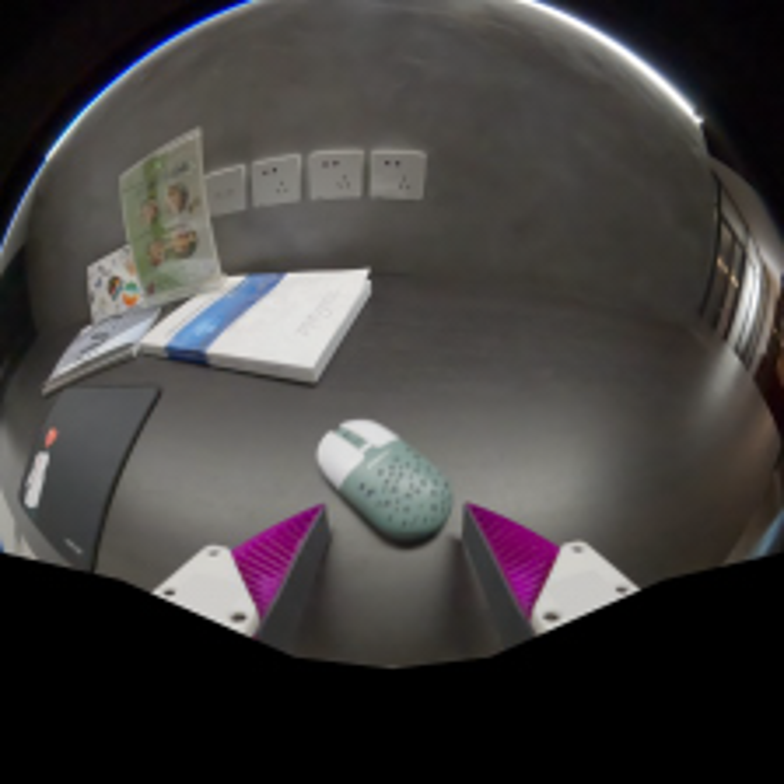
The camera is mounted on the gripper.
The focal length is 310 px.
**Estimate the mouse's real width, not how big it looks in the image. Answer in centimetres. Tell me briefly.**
Width-wise, the mouse comes in at 5.9 cm.

